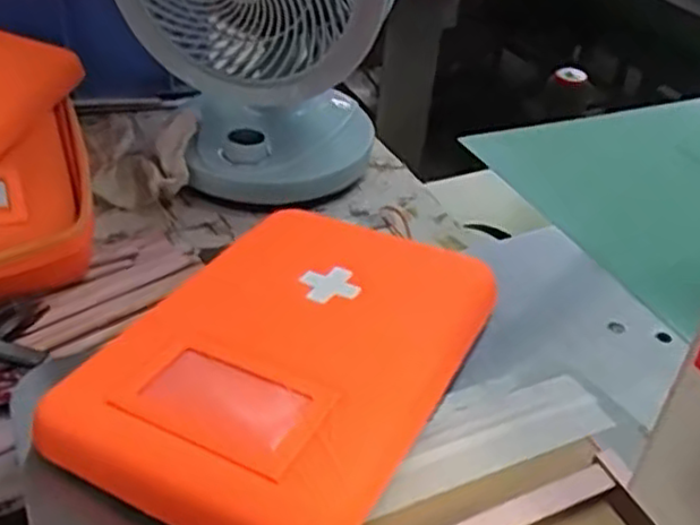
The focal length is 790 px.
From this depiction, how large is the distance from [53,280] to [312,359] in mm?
236

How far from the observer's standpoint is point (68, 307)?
58.0 cm

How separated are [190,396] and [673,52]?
1396mm

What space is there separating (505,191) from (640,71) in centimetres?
84.7

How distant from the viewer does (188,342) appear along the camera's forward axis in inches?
17.69

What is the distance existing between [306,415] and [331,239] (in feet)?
0.52

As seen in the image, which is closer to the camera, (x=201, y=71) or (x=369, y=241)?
(x=369, y=241)

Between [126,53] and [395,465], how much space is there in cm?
53.9

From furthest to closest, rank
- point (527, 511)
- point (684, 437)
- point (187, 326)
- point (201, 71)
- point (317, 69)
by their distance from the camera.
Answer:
point (201, 71) > point (317, 69) > point (187, 326) > point (527, 511) > point (684, 437)

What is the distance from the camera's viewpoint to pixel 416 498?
1.357 feet

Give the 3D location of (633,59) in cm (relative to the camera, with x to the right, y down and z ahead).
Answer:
(56.3, -40.3, 154.3)

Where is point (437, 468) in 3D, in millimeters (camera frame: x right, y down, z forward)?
(47, 109, 427)

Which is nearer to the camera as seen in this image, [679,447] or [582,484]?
[679,447]

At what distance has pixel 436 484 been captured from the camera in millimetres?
420

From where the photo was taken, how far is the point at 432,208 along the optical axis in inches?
27.89

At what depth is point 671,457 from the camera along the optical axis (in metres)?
0.26

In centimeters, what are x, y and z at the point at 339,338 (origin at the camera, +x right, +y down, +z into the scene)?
(-0.6, 4.5, 46.7)

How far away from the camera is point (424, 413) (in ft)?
1.45

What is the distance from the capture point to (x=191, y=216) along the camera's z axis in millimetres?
688

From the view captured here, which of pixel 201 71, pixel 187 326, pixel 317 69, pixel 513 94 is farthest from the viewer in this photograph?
pixel 513 94

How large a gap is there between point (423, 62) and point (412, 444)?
51.06 inches

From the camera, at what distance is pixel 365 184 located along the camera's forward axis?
74.8 cm

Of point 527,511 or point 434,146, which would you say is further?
point 434,146
